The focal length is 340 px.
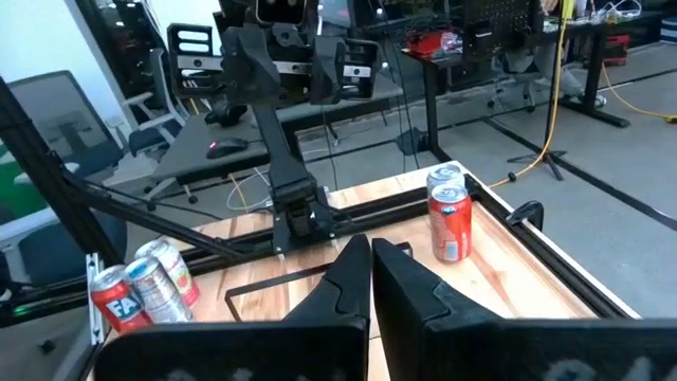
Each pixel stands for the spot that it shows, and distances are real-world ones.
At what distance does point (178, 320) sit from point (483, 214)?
1.884ft

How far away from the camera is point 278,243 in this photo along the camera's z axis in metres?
0.672

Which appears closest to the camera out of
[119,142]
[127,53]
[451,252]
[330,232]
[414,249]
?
[451,252]

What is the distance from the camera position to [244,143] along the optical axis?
40.82 inches

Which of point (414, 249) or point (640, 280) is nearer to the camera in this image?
point (414, 249)

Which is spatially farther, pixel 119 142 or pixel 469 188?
pixel 119 142

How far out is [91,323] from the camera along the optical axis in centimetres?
57.8

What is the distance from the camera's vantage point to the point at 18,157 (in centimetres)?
50.6

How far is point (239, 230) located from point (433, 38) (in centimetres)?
224.6

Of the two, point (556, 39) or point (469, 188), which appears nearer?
point (469, 188)

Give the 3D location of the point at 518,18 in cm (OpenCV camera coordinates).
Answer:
(106.7, -105.5, 208.7)

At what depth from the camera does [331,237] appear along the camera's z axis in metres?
0.678

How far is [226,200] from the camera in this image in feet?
8.979

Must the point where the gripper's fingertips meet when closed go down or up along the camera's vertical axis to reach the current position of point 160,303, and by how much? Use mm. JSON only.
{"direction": "down", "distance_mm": 151}

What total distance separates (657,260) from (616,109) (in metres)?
1.930

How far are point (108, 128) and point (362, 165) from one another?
7.002 feet

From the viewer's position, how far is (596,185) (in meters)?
2.075

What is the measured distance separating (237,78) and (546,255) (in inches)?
20.47

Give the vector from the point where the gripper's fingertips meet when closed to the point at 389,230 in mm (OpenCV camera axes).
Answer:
(79, 62, 579)

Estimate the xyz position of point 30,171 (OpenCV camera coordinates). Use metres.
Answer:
(-0.482, -0.028, 0.518)

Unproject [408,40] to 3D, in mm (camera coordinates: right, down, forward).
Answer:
(503, -1180, 2698)

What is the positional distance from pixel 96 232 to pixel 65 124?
268.4cm

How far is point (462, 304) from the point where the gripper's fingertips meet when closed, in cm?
4.7

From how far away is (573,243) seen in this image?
1.705m

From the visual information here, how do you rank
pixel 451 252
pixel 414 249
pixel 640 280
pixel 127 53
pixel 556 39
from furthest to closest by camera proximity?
pixel 127 53 → pixel 556 39 → pixel 640 280 → pixel 414 249 → pixel 451 252

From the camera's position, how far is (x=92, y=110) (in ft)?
8.998

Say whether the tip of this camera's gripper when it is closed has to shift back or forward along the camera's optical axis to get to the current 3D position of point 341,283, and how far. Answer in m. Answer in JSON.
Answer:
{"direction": "back", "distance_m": 0.038}
